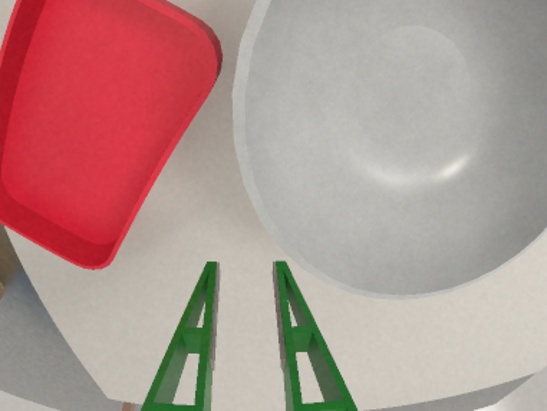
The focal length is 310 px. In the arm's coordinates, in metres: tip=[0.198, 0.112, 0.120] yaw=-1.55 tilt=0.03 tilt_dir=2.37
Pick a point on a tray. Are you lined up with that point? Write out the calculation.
Tray: at (89, 108)
Where the gripper would land: (247, 189)
Offset right in the picture ≈ -0.067 m
Offset up in the picture ≈ 0.044 m
Picture right, in the arm's axes = (cos(yaw), sin(yaw)) = (cos(-1.55), sin(-1.55)) = (0.021, -1.000)
Picture up, in the arm's axes = (-sin(yaw), cos(yaw)) = (1.000, 0.021)
Move = offset right * picture right + offset up * picture up = -0.067 * (0.021, -1.000) + 0.044 * (1.000, 0.021) = (0.043, 0.068) m
Goal = tip + move = (0.198, 0.112) + (0.043, 0.068) = (0.241, 0.180) m
Distance to move = sqrt(0.043^2 + 0.068^2) = 0.080 m
Lined up (within 0.02 m)? 0.080 >= 0.02, so no
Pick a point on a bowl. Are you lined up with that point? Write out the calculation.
Bowl: at (417, 92)
Where the gripper would land: (247, 189)
Offset right in the picture ≈ 0.069 m
Offset up in the picture ≈ 0.052 m
Picture right, in the arm's axes = (cos(yaw), sin(yaw)) = (cos(-1.55), sin(-1.55)) = (0.021, -1.000)
Picture up, in the arm's axes = (-sin(yaw), cos(yaw)) = (1.000, 0.021)
Move = offset right * picture right + offset up * picture up = 0.069 * (0.021, -1.000) + 0.052 * (1.000, 0.021) = (0.053, -0.068) m
Goal = tip + move = (0.198, 0.112) + (0.053, -0.068) = (0.251, 0.044) m
Distance to move = sqrt(0.053^2 + (-0.068)^2) = 0.086 m
Lined up (within 0.02 m)? 0.086 >= 0.02, so no
